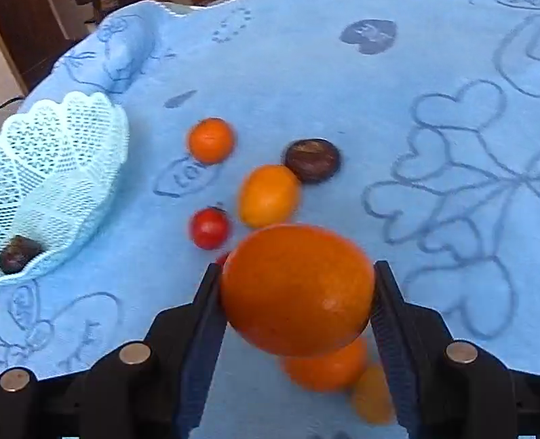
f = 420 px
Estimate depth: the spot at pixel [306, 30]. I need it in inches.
17.8 inches
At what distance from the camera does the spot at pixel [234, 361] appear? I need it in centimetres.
21.5 centimetres
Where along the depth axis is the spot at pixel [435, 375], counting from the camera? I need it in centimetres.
7.0 centimetres
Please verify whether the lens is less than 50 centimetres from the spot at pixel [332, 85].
yes
